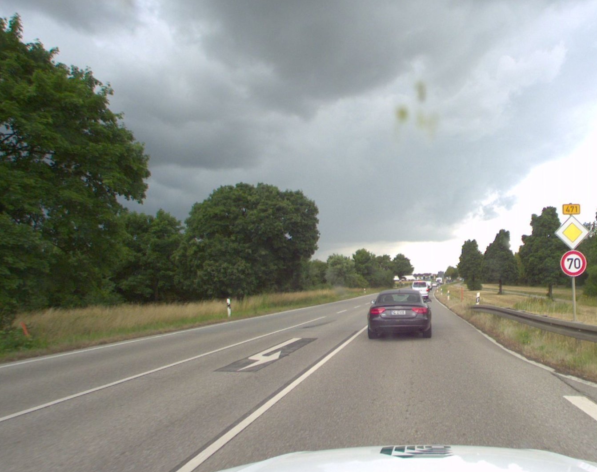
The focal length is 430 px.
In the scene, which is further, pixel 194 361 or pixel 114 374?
pixel 194 361

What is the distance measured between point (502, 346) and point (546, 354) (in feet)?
6.41

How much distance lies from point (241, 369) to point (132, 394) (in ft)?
6.48

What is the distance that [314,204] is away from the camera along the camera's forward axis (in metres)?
38.8

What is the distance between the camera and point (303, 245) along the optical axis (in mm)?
36777

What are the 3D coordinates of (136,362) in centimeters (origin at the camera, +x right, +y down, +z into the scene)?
(-323, 264, 994)

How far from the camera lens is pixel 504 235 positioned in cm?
6271

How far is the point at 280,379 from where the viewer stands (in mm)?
7240

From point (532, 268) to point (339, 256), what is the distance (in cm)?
3822

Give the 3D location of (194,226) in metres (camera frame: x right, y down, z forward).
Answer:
(-7.61, -0.60, 37.53)

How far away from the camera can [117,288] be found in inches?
1693

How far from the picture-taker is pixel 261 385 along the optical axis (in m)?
6.90

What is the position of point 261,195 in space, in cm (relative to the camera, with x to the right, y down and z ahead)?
(-265, -317, 3817)

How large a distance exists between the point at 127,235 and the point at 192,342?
25.9 feet

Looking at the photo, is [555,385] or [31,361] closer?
[555,385]

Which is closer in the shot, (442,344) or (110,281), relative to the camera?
(442,344)

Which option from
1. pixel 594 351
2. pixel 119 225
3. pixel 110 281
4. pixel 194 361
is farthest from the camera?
pixel 110 281

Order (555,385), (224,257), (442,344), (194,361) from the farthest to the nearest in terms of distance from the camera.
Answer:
(224,257) > (442,344) > (194,361) > (555,385)

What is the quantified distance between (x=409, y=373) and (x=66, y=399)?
499cm

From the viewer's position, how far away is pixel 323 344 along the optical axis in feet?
37.1

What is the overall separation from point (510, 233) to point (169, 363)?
6396 centimetres

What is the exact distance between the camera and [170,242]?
44.7 meters

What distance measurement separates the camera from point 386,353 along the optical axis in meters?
9.24
